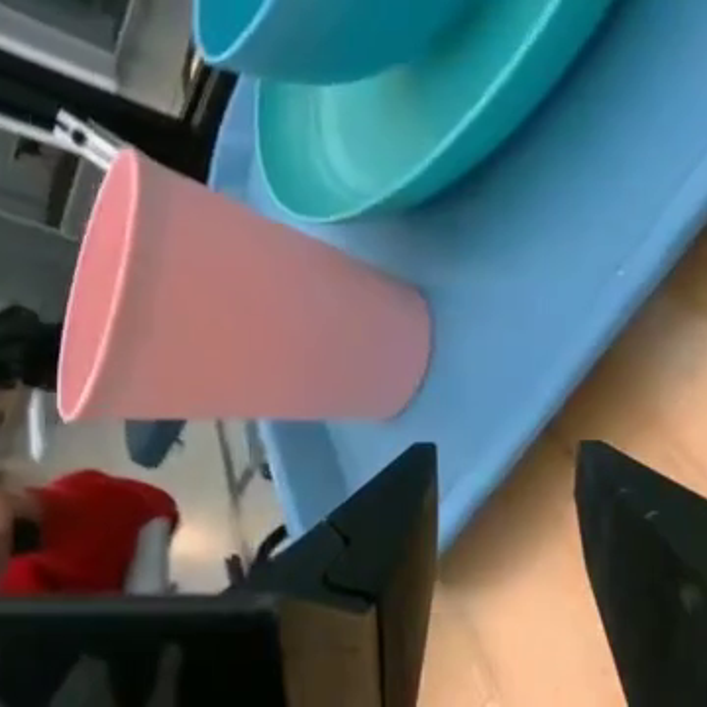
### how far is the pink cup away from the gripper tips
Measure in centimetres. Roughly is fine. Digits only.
10

